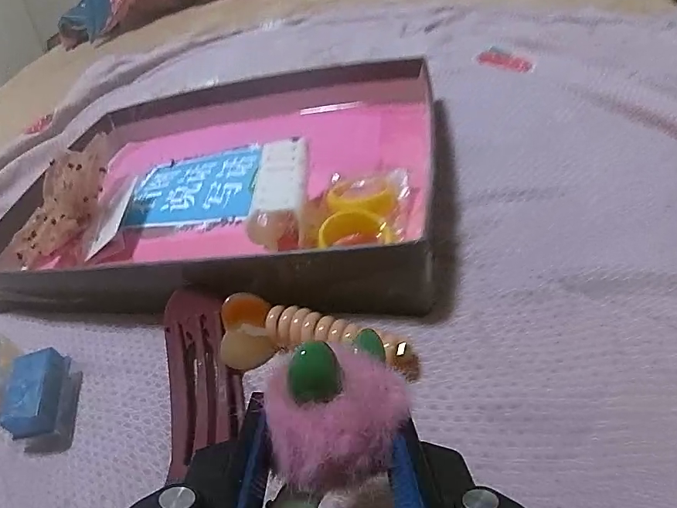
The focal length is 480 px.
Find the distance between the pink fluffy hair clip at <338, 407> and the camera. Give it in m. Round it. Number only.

0.10

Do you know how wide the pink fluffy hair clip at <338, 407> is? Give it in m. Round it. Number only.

0.03

